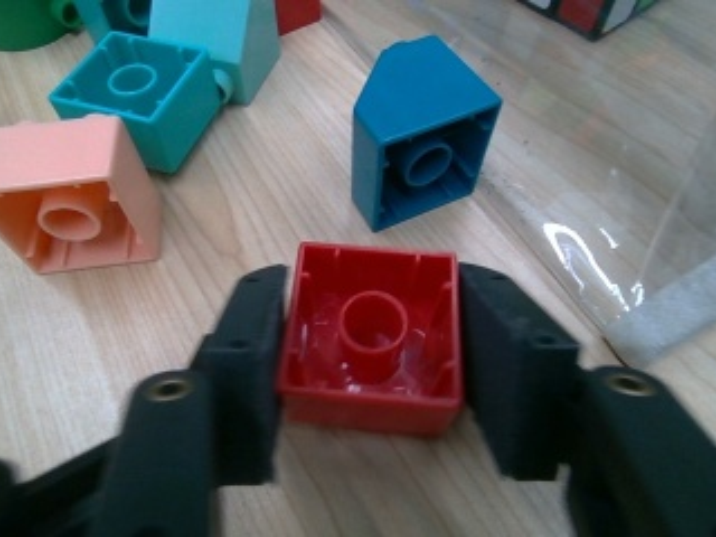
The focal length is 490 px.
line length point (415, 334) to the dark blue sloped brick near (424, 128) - 44 mm
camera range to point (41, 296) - 117 mm
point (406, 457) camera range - 99 mm
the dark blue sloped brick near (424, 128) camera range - 106 mm
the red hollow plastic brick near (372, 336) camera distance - 95 mm
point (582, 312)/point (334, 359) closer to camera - point (334, 359)
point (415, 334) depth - 96 mm
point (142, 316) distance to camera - 115 mm
